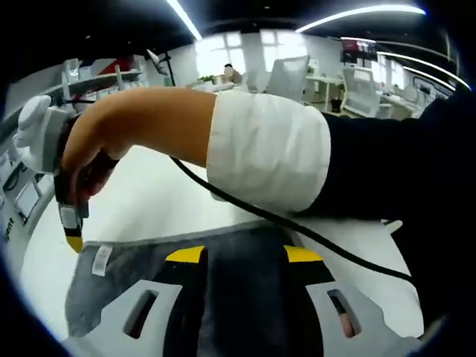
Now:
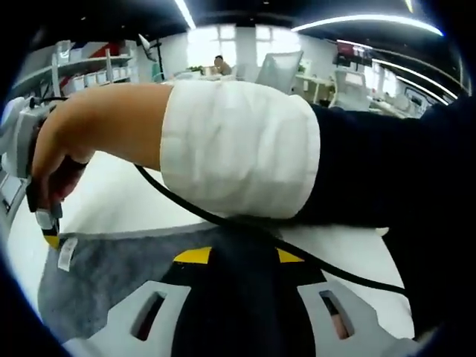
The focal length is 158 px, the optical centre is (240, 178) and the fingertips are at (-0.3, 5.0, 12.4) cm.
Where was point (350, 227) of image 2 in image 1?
[361, 220]
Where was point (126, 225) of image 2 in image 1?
[162, 231]
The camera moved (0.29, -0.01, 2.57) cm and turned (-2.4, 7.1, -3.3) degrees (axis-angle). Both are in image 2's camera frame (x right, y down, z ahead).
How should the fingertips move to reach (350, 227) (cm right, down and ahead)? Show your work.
Match in image 1: (361, 220)
Lens distortion: too large to triangulate
Depth by eye ≈ 13.0 cm
Right of the camera ≈ 11.5 cm
Down from the camera ≈ 5.2 cm
From the fingertips = (right, down, depth) - fingertips = (11.5, 5.2, 13.0) - (-0.3, 5.0, 12.4) = (11.8, 0.2, 0.6) cm
If I closed now, would that point be between the fingertips? no
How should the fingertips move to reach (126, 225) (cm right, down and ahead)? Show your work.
Match in image 1: (162, 231)
Lens distortion: too large to triangulate
Depth by eye ≈ 13.8 cm
Right of the camera ≈ -12.8 cm
Down from the camera ≈ 5.3 cm
From the fingertips = (right, down, depth) - fingertips = (-12.8, 5.3, 13.8) - (-0.3, 5.0, 12.4) = (-12.5, 0.3, 1.4) cm
If I closed now, would that point be between the fingertips? no
